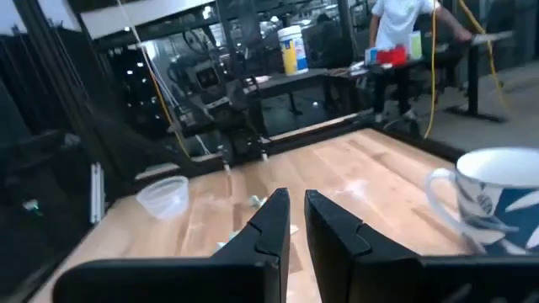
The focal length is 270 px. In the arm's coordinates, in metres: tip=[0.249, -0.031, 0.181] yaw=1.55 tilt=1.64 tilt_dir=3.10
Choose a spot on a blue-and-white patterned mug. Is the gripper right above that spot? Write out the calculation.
Blue-and-white patterned mug: at (494, 176)
Where the gripper would land: below the image
Offset right in the image ≈ 0.176 m
Offset up in the image ≈ 0.135 m
Image right, in the arm's axes = (cos(yaw), sin(yaw)) = (cos(1.55), sin(1.55)) = (0.021, 1.000)
Image up, in the arm's axes = (-sin(yaw), cos(yaw)) = (-1.000, 0.021)
Move = offset right × image right + offset up × image up = 0.176 × (0.021, 1.000) + 0.135 × (-1.000, 0.021) = (-0.131, 0.179) m
Target = tip + move = (0.249, -0.031) + (-0.131, 0.179) = (0.118, 0.148) m
Length of the move = √((-0.131)² + 0.179²) = 0.222 m
Lined up (within 0.02 m)? 0.222 ≥ 0.02, so no
